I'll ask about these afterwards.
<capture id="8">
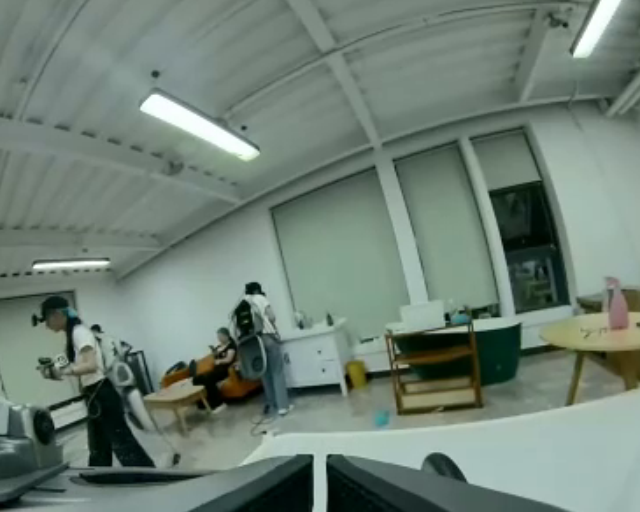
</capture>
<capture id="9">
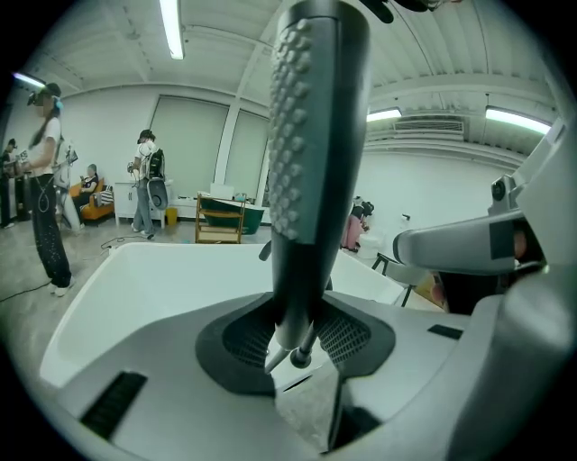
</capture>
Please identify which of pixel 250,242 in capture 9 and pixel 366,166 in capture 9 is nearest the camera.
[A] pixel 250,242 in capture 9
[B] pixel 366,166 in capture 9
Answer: A
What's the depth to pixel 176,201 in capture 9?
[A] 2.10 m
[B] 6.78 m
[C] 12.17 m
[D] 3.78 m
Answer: A
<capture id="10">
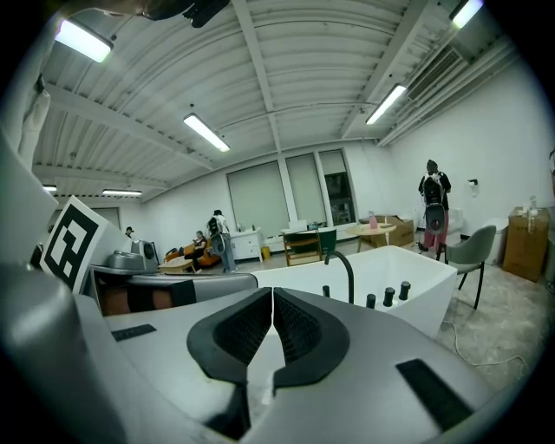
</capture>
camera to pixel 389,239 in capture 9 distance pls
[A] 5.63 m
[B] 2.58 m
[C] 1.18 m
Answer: B
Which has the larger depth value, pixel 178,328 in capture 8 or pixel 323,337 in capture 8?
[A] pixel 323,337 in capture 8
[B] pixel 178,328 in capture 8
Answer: B
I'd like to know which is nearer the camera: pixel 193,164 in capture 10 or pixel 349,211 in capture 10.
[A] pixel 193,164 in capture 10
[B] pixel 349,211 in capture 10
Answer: A
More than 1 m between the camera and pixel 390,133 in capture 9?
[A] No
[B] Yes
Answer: B
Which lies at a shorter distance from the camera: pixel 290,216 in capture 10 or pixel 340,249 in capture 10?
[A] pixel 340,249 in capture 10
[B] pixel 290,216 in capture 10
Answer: A
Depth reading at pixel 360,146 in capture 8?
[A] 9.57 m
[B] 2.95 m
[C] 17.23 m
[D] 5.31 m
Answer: B
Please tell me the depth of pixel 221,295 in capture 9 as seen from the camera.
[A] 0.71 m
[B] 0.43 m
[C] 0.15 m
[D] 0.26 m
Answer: A
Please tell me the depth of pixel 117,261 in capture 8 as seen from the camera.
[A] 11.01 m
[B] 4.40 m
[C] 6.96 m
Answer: B
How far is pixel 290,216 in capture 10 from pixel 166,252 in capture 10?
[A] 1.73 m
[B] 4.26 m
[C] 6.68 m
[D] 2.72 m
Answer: B
